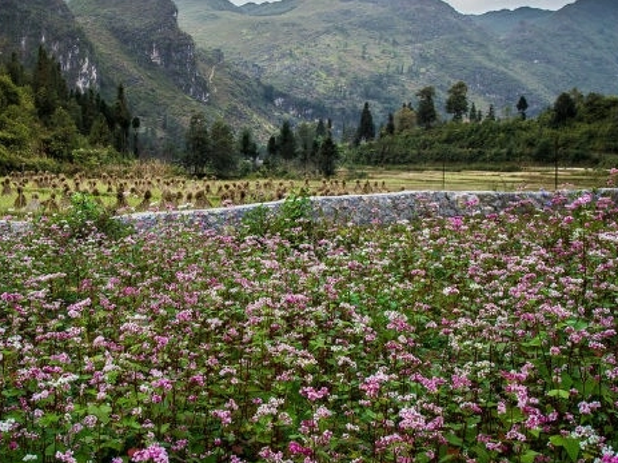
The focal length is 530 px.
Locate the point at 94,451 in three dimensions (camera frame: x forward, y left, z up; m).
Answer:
(3.33, 1.37, -1.40)

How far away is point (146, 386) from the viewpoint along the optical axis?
405 centimetres

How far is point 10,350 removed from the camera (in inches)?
179

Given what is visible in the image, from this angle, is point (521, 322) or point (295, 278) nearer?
point (521, 322)

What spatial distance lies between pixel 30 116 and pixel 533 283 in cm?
6083

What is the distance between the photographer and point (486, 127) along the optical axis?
74.0 metres

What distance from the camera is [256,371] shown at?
4893mm

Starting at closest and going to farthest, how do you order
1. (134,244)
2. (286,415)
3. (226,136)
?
(286,415) < (134,244) < (226,136)

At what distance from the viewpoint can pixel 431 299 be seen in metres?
7.40

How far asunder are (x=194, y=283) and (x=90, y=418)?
381cm

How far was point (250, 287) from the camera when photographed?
259 inches

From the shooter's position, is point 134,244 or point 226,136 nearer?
point 134,244

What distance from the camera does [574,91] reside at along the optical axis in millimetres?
76909

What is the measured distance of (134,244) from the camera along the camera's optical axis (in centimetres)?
944

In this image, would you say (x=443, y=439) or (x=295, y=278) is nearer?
(x=443, y=439)

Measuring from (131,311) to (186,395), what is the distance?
2261 mm

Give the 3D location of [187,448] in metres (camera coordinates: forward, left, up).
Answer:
(3.78, 0.87, -1.55)

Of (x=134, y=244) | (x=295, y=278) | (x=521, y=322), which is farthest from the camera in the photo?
(x=134, y=244)

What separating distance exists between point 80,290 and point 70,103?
74.5 m

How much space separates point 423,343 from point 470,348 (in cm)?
103

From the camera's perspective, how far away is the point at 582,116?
62788mm

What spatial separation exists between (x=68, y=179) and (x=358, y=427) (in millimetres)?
32928

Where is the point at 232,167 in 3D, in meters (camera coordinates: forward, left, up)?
(60.42, 8.92, 7.50)
